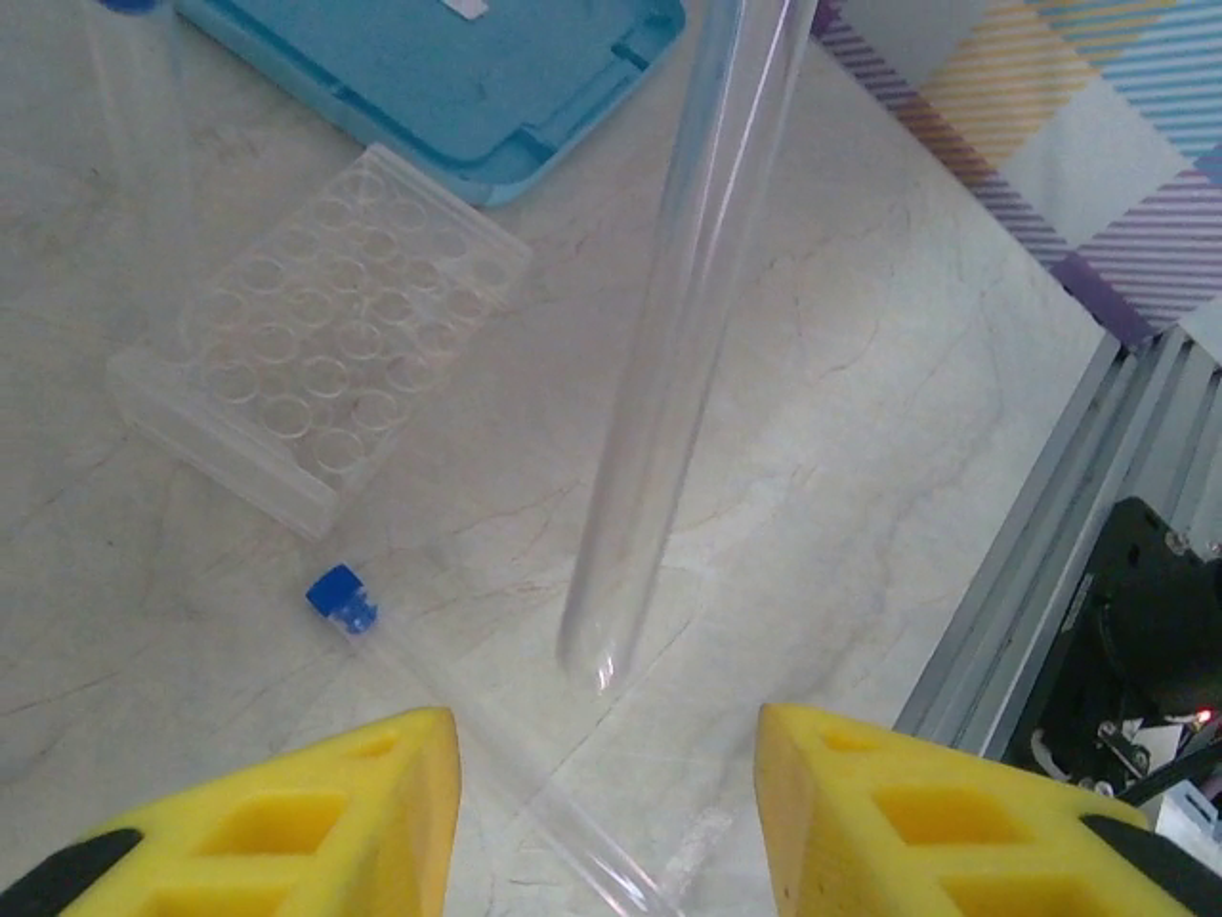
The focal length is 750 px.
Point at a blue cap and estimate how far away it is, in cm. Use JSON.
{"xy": [337, 597], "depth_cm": 23.3}
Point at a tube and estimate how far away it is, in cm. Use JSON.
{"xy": [608, 583], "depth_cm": 28.3}
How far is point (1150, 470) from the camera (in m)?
0.456
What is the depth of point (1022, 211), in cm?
58.4
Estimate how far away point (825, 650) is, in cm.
30.8
